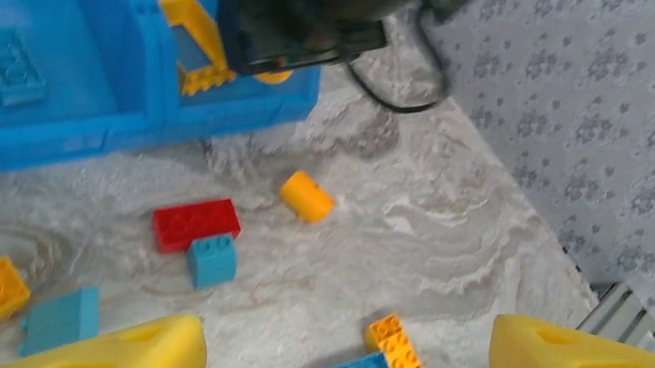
To get to the spot where the red block at <180, 225> is, the orange block at <0, 291> should go, by the camera's axes, 3.4 inches right, 1.3 inches up and 2.9 inches forward.
As viewed by the camera, the gripper fingers sit, relative to the small teal block at <210, 256>, on the right.
